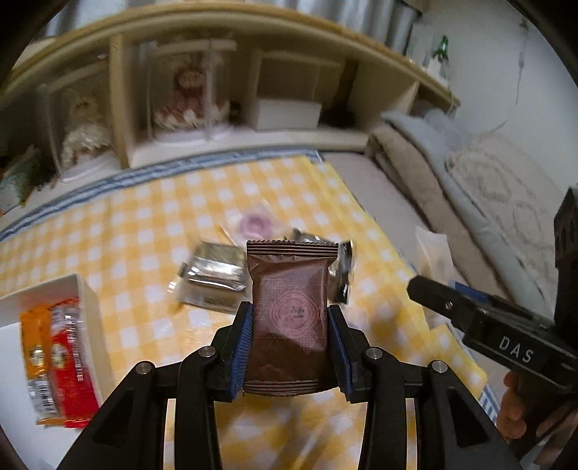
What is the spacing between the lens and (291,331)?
107 millimetres

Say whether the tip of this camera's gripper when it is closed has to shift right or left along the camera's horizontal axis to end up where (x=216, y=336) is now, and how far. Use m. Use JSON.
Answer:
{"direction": "left", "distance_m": 0.032}

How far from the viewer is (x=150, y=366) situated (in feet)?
0.208

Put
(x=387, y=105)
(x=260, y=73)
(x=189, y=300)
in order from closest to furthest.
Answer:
(x=189, y=300) < (x=260, y=73) < (x=387, y=105)

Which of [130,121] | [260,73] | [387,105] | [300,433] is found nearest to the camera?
[300,433]

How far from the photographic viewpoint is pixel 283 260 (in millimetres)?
125

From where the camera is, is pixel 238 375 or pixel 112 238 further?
pixel 112 238

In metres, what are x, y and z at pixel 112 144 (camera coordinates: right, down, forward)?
(-0.307, -0.185, 0.258)

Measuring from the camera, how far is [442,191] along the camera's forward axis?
33.9 centimetres

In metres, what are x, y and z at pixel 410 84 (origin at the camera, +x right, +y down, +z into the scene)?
(0.312, -0.436, 0.397)

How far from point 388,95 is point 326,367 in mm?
665

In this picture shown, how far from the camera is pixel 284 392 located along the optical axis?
9.5cm

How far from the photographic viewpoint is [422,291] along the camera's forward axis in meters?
0.136

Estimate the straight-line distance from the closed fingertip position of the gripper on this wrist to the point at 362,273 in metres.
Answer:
0.125

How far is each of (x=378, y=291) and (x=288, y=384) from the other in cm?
15.6

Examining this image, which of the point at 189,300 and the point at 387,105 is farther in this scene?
the point at 387,105

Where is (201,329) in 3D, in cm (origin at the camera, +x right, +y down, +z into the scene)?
(-7.0, 6.1, 15.8)

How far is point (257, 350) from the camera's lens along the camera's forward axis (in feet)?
0.341

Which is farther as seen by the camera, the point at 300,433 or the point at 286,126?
the point at 286,126

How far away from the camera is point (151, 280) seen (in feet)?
0.551

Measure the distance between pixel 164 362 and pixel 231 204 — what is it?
6.81 inches

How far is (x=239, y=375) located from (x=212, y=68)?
411 mm

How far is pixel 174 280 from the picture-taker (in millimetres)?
174

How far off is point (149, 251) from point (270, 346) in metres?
0.153

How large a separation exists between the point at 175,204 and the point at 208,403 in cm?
21.7

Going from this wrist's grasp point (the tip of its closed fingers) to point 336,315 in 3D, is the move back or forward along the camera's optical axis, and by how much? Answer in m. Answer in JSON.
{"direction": "back", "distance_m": 0.022}

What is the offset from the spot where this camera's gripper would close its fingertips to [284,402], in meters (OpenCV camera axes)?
(-0.004, 0.080, 0.011)
